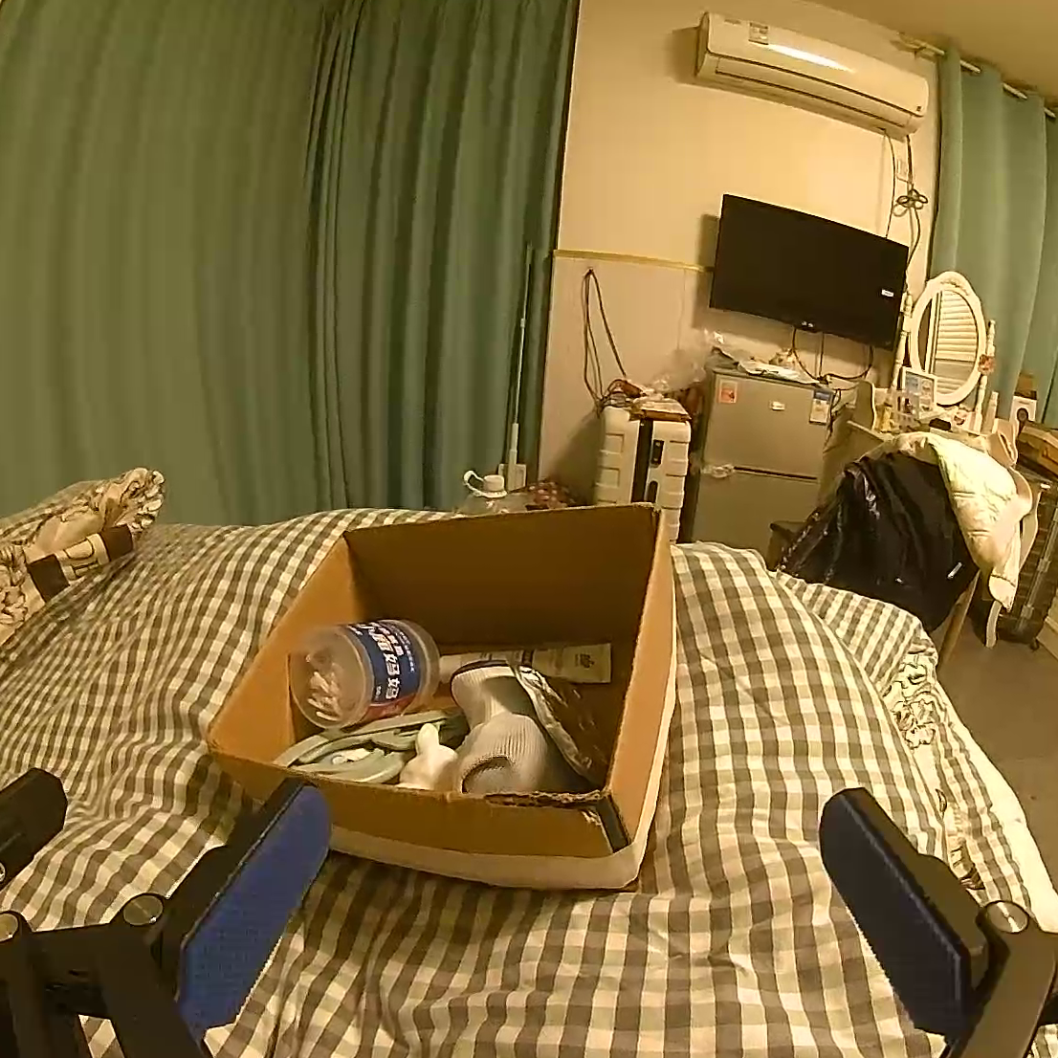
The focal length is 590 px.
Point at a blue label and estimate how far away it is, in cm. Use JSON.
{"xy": [388, 650], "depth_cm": 33.7}
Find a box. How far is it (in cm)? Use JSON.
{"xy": [554, 576], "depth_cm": 36.8}
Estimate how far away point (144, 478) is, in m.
0.505
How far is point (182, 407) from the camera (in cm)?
122.2
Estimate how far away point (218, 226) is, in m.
1.152
